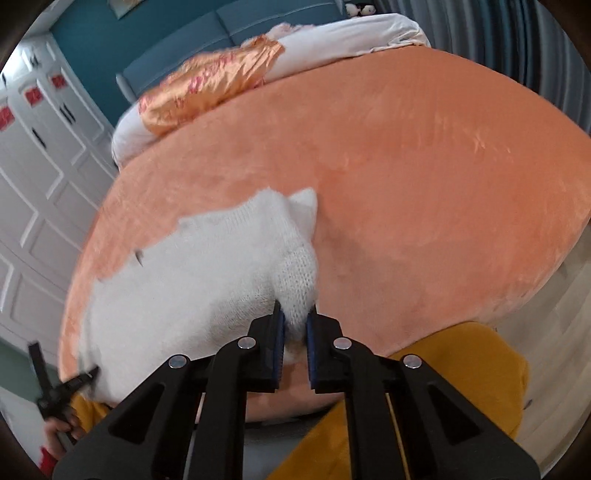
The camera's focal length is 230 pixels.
How much extra distance from the camera does the point at (297, 92) have compared with the point at (218, 172)?
(A) 1.3 inches (B) 5.4 inches (C) 0.7 inches (D) 2.7 inches
=> (B)
distance from camera to the point at (185, 146)?
(A) 17.4 inches (B) 24.4 inches
=> (B)
Could you figure out which of the point at (378, 338) and the point at (107, 292) is farther away?
(A) the point at (378, 338) (B) the point at (107, 292)
=> (B)
